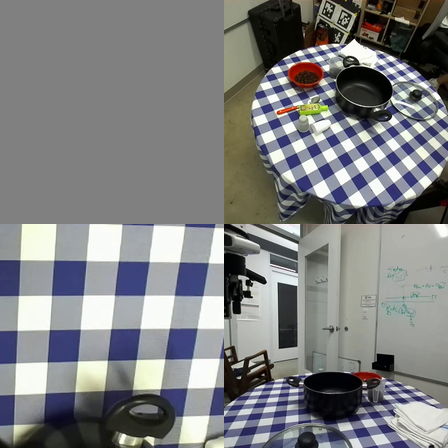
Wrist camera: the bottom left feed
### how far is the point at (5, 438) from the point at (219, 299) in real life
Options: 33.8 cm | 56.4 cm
33.8 cm

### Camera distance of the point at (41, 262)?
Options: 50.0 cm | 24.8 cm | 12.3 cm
50.0 cm

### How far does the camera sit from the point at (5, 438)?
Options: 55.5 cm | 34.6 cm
55.5 cm

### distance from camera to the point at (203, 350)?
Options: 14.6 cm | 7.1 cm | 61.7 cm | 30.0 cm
61.7 cm

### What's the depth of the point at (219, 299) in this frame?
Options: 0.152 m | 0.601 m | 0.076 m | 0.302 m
0.601 m

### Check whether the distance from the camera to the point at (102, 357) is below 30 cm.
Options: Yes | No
No

